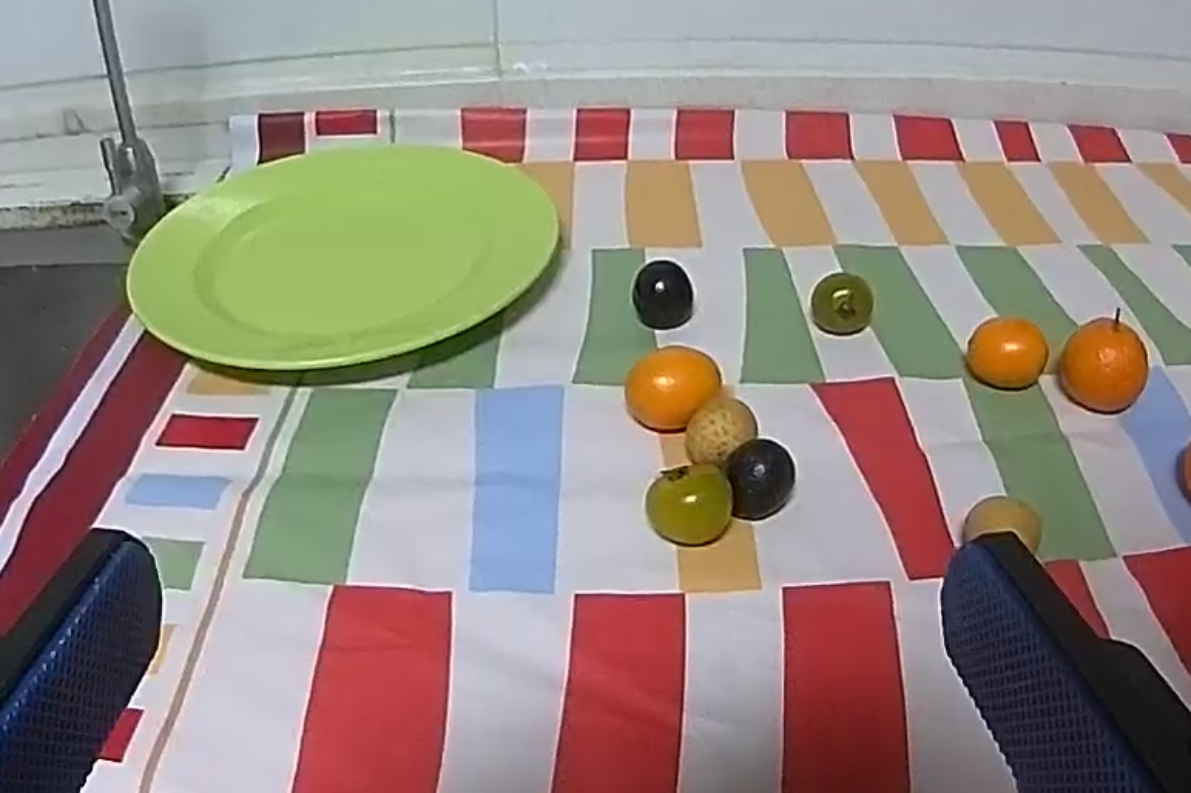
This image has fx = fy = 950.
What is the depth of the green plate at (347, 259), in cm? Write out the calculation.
Physical span ~ 21.8 cm
Opposite edges: (130, 309), (554, 206)
Apparent span = sqrt((554 - 130)**2 + (309 - 206)**2) = 436 px
Distance = focal length * physical span / apparent span = 950 * 21.8 / 436 = 47.5 cm
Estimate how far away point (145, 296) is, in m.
0.426
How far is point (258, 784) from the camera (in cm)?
23.2
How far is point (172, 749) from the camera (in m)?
0.241
